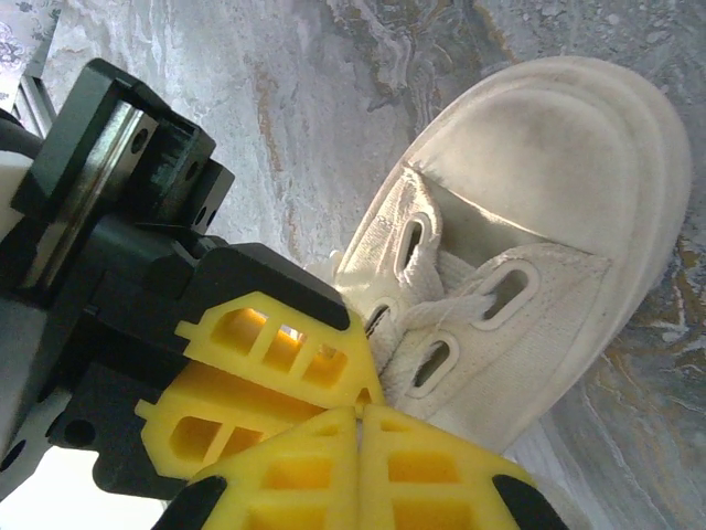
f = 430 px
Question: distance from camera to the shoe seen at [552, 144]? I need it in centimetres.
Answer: 12 cm.

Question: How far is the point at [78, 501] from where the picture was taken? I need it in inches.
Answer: 17 in.

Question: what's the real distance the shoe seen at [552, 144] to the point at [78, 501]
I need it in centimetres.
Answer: 54 cm.

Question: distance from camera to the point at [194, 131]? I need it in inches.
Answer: 4 in.

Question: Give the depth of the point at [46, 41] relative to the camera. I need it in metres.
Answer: 0.50 m.

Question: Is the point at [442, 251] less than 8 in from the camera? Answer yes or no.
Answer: Yes.

